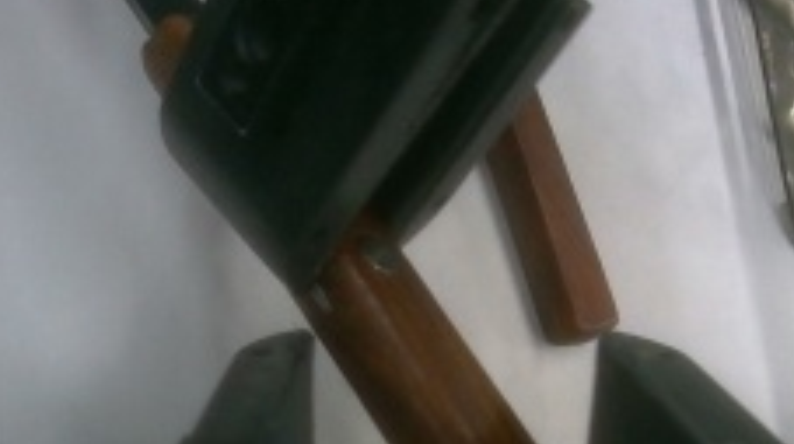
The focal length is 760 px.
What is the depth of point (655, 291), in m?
0.19
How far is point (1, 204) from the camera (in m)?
0.11
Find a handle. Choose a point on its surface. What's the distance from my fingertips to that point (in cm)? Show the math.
Where the fingertips would meet: at (444, 384), depth: about 11.2 cm
Handle: at (557, 256), depth: about 15.5 cm
Ahead = object depth - fingertip depth = 15.5 - 11.2 = 4.3 cm
Right of the fingertips: about 2.7 cm
Down from the fingertips: about -2.3 cm
Straight-line distance = sqrt(ahead^2 + right^2 + down^2) = sqrt(4.3^2 + 2.7^2 + (-2.3)^2) = 5.6 cm
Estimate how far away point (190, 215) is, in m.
0.12
